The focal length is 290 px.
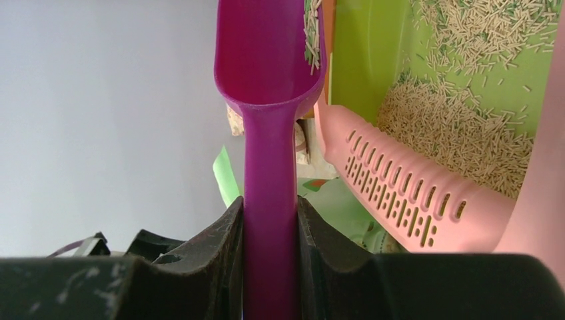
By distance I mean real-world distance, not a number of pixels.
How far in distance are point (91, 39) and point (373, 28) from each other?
72.3cm

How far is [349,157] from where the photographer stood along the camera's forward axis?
294 millimetres

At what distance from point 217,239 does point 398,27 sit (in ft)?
1.067

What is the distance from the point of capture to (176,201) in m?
0.851

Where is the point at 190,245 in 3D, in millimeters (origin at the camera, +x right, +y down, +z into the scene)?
(-27, 24, 84)

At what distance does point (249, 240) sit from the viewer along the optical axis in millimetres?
114

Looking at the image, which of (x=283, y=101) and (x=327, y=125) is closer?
(x=283, y=101)

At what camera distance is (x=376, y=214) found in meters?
0.263

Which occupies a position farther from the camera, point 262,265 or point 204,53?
point 204,53

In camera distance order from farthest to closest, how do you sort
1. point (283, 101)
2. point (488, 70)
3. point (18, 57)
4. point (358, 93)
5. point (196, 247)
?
point (18, 57) > point (358, 93) > point (488, 70) > point (283, 101) > point (196, 247)

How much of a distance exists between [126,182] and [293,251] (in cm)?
81.8

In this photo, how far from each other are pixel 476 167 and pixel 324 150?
5.53 inches

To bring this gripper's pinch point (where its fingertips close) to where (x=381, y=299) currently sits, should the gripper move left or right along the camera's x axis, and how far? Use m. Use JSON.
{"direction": "right", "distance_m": 0.018}

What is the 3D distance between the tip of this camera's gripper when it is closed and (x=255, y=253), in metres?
0.041

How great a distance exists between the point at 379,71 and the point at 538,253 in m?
0.262

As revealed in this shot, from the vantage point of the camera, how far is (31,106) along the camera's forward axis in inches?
27.81

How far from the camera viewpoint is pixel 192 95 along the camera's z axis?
0.810 meters

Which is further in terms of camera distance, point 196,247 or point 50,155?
point 50,155

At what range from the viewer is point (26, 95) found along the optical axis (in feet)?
2.294

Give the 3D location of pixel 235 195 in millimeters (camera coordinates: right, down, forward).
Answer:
(-51, 36, 313)

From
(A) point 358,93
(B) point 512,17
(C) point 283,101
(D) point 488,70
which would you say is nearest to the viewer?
(C) point 283,101

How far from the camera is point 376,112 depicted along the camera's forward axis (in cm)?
35.9

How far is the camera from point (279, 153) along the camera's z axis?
0.410ft

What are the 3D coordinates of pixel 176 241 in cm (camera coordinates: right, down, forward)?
(-18.8, 14.1, 51.0)

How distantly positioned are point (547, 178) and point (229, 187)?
0.894ft

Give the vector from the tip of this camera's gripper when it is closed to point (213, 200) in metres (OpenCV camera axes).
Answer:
(-0.208, 0.097, 0.734)

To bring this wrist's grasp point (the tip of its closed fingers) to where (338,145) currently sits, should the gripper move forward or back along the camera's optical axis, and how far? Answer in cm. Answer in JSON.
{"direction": "forward", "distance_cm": 15.8}
